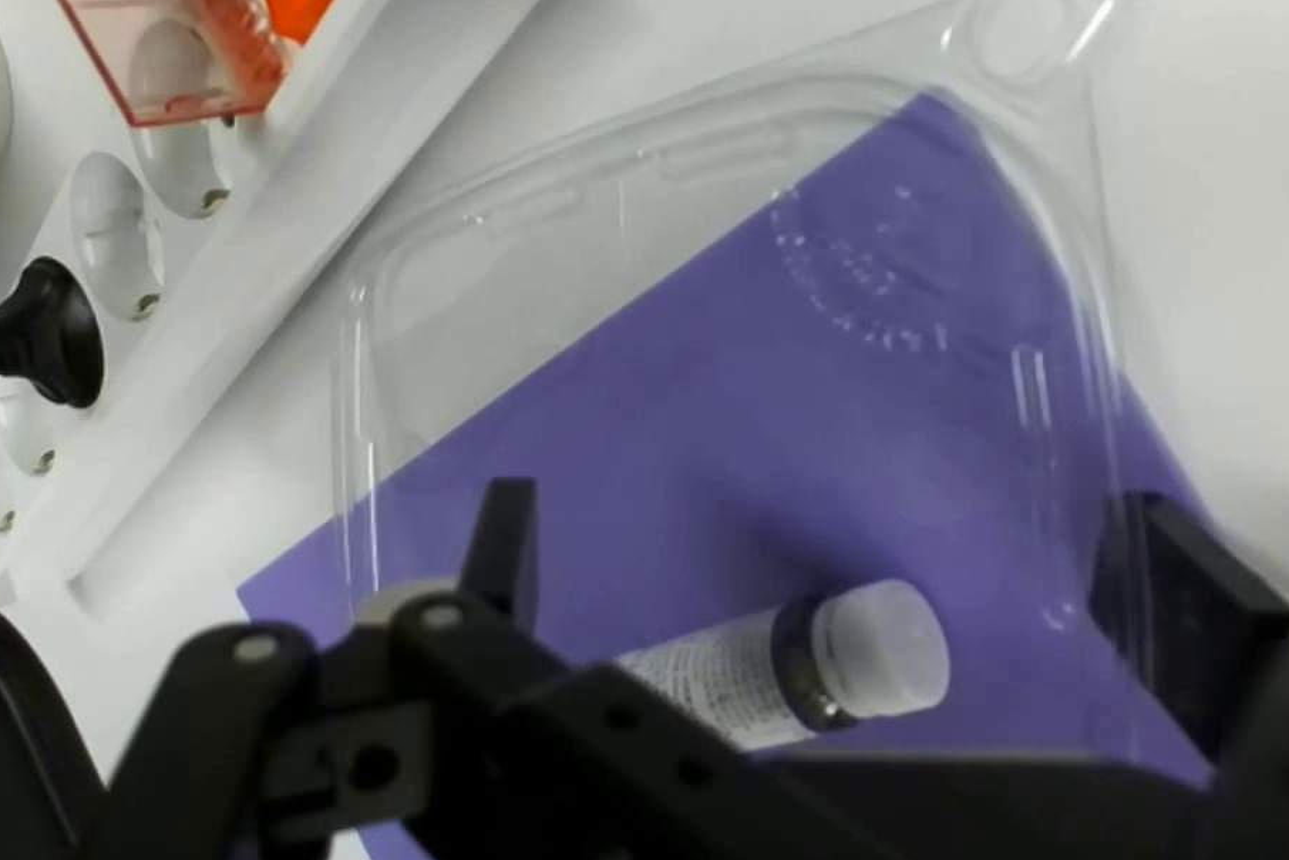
**To get the white power strip onto the bottle cap at pixel (878, 634), is the required image direction down or up?**
Down.

**Is a finger opening of 2.1 in too small for the bottle cap at pixel (878, 634)?**
No.

**Could you check if the black plug is to the left or right of the bottle cap at pixel (878, 634) in this image?**
Left.

